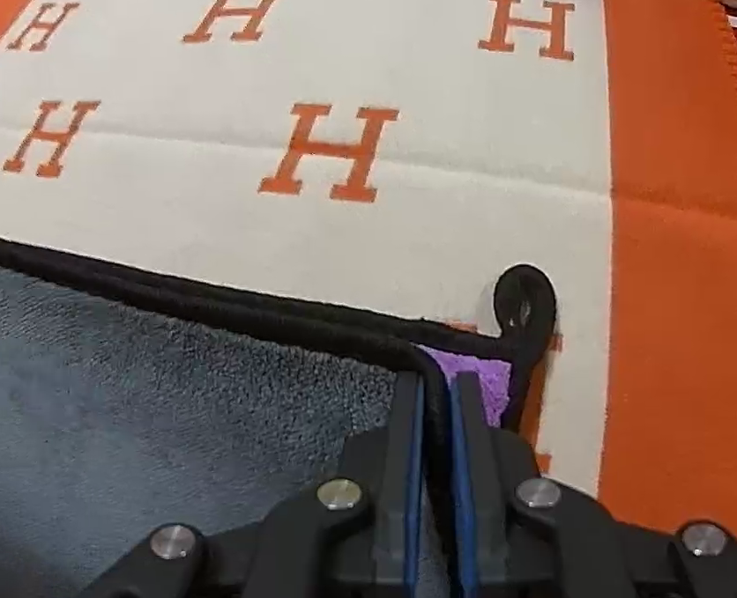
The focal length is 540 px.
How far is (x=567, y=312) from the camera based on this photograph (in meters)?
0.167

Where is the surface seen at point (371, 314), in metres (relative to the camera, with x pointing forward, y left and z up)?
(0.161, -0.001, -0.005)

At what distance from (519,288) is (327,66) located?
0.425ft

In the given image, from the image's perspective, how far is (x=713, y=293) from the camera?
0.162m

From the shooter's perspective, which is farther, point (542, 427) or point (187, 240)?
point (187, 240)

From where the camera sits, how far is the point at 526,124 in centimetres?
19.8

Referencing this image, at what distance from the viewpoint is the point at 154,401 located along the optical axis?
0.525 ft

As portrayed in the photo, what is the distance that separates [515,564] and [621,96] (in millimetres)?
202

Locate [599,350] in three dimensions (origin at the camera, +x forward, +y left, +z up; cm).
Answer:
(16.1, -7.3, -1.8)

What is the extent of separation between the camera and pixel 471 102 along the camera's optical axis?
204 millimetres

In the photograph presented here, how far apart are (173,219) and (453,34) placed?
0.146m

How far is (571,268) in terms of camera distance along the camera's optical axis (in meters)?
0.173

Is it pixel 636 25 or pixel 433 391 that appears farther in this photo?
pixel 636 25

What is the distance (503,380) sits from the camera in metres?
0.148

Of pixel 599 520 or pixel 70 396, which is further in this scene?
pixel 70 396

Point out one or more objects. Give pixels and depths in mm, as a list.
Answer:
- worktop (688, 170): 183 mm

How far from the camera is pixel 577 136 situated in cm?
19.3

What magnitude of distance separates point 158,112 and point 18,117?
0.321 ft
